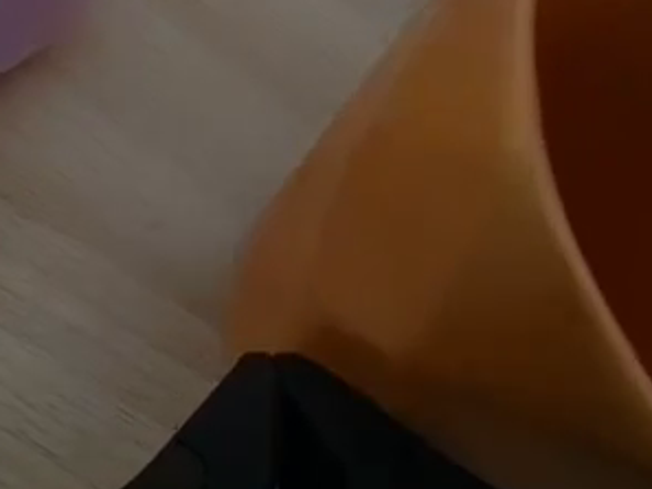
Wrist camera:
How far into the scene is the spot at pixel column 326, row 9, counting from the camera? Use a full sentence. Answer: The spot at pixel column 326, row 9 is at a depth of 0.178 meters.
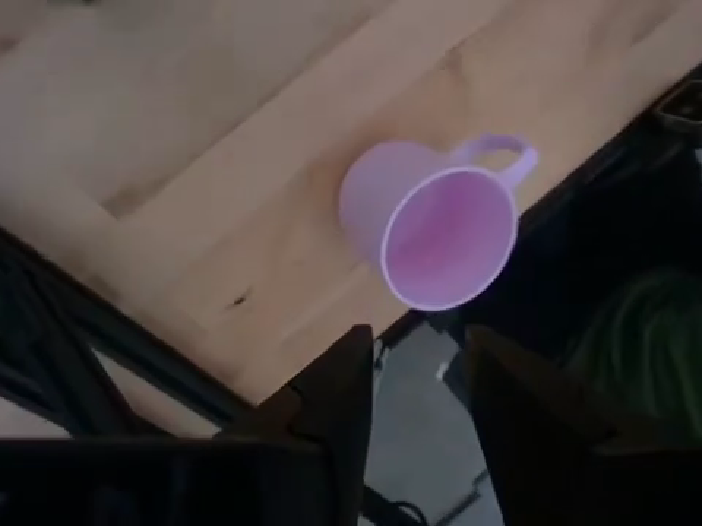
How far into the scene is the spot at pixel column 272, row 135, counting from the camera? Use a full sentence. Answer: The spot at pixel column 272, row 135 is at a depth of 0.286 meters.
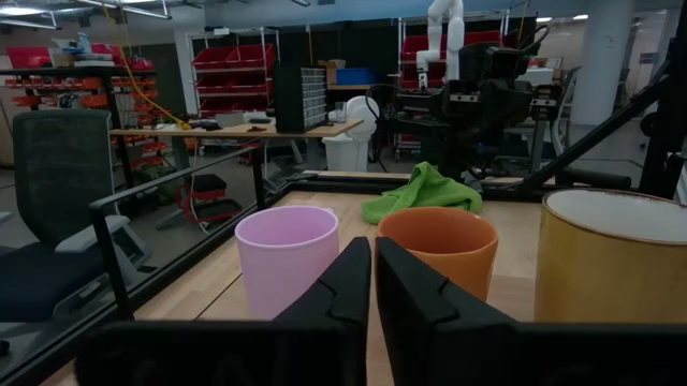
How far into the scene is the spot at pixel column 609, row 311, counting from the camera? Use a full sentence. Answer: The spot at pixel column 609, row 311 is at a depth of 0.227 meters.
